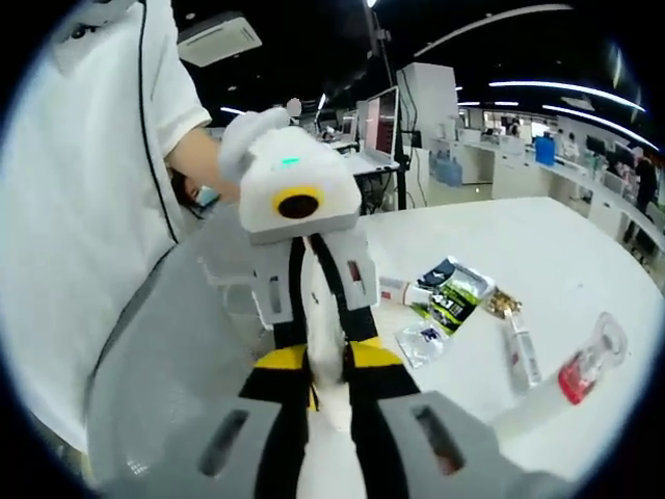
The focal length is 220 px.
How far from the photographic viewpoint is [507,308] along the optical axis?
248mm

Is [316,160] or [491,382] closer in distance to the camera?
[316,160]

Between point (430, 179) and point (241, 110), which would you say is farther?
point (241, 110)

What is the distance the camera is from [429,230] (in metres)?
0.500

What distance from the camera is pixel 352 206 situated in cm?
12.9

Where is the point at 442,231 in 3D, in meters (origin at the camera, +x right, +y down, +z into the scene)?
(0.273, -0.041, 0.486)

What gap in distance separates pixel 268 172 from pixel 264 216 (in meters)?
0.029

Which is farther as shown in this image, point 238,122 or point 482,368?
point 482,368

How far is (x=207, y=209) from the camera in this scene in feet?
2.774

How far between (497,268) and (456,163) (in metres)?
3.403

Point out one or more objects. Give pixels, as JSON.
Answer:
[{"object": "white shirt", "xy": [72, 207]}]

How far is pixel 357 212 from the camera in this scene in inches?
5.48

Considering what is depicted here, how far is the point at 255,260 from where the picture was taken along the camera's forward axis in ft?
0.492

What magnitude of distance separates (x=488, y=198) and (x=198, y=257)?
3.450 meters

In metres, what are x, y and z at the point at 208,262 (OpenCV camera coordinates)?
(-0.177, 0.021, 0.280)

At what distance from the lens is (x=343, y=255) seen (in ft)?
0.490

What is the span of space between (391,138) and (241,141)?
57.4 centimetres

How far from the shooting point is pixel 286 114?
0.395ft
